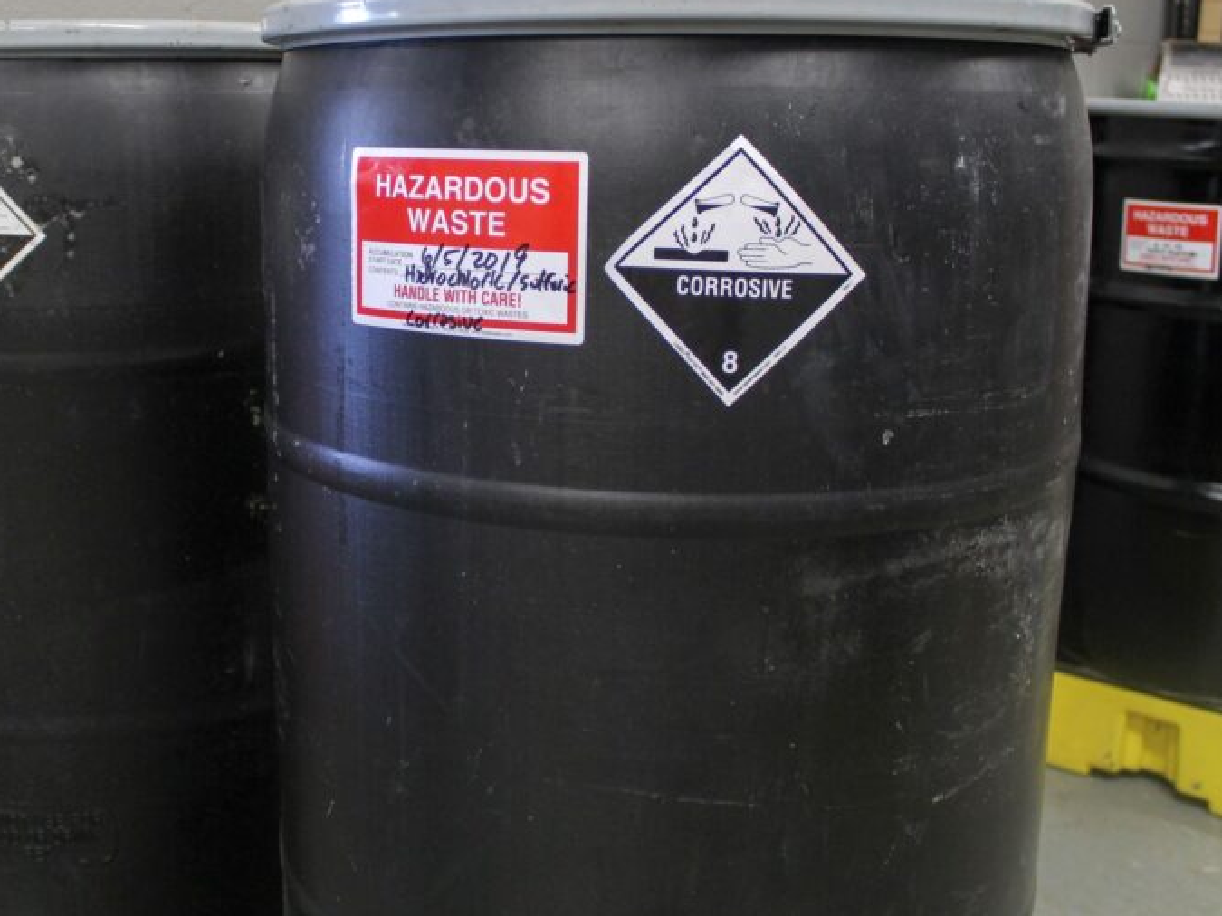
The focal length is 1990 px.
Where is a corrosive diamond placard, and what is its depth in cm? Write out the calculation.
Pixel: (734, 270)
Opposite edges: (708, 386), (763, 156)
Size in the image = √((763 - 708)² + (386 - 156)²) = 236 px
Real size ≈ 14.7 cm
Depth = focal length × real size / size in the image = 1990 × 14.7 / 236 = 124.0 cm
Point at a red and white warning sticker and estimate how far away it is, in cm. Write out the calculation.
Pixel: (471, 243)
Opposite edges: (353, 227), (583, 257)
Size in the image = √((583 - 353)² + (257 - 227)²) = 232 px
Real size ≈ 15.0 cm
Depth = focal length × real size / size in the image = 1990 × 15.0 / 232 = 128.7 cm
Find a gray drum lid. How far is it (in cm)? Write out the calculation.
Pixel: (685, 13)
Opposite edges: (270, 13), (1108, 13)
Size in the image = 1108 - 270 = 838 px
Real size ≈ 52.6 cm
Depth = focal length × real size / size in the image = 1990 × 52.6 / 838 = 124.9 cm
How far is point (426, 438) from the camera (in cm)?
132.1
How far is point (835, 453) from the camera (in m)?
1.27
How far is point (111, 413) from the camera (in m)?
1.64
